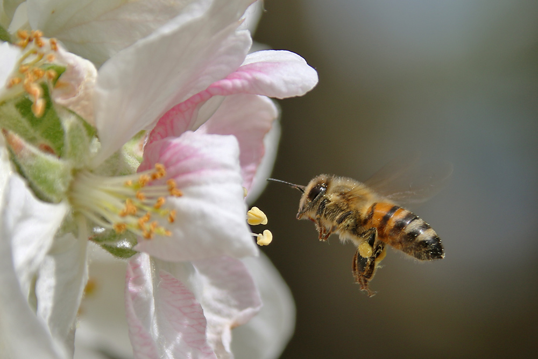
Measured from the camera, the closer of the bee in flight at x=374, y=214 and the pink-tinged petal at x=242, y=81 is the pink-tinged petal.
